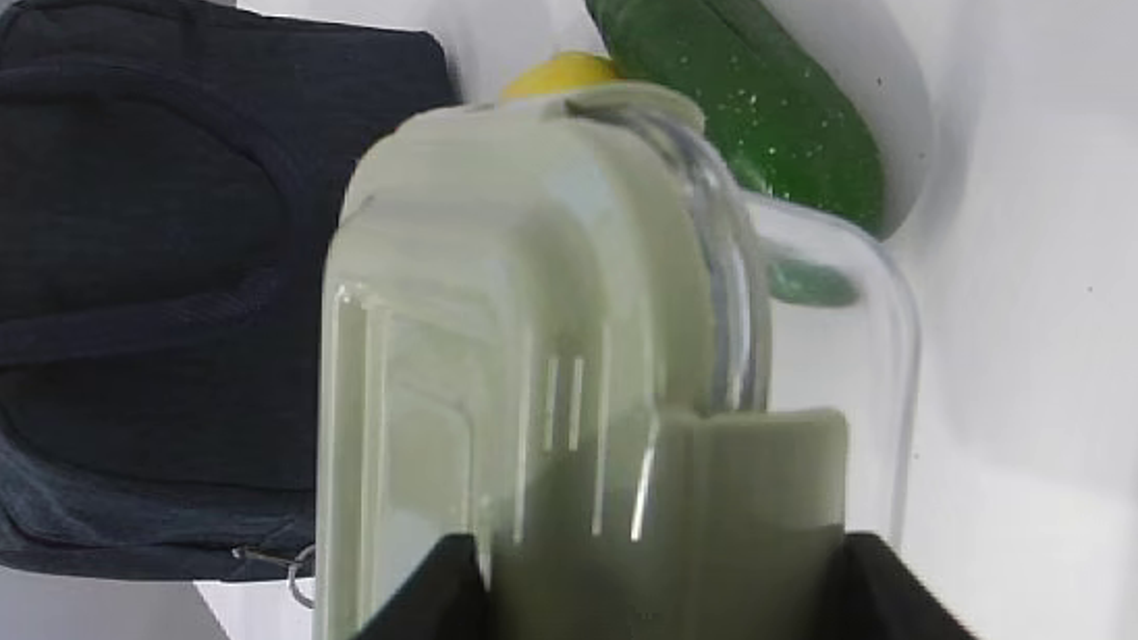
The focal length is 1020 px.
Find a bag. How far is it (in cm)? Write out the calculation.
Location: (183, 136)
Edges: (225, 9), (225, 578)
Span in pixels = 578 - 9 = 569 px
Physical span ≈ 24.0 cm
Distance = focal length × physical span / span in pixels = 1020 × 24.0 / 569 = 43.0 cm
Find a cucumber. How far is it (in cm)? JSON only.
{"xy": [686, 30], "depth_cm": 29.7}
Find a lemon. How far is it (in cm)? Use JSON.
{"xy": [570, 71], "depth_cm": 34.7}
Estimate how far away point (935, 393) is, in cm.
26.2
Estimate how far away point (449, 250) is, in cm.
12.5
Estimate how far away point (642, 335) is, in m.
0.10
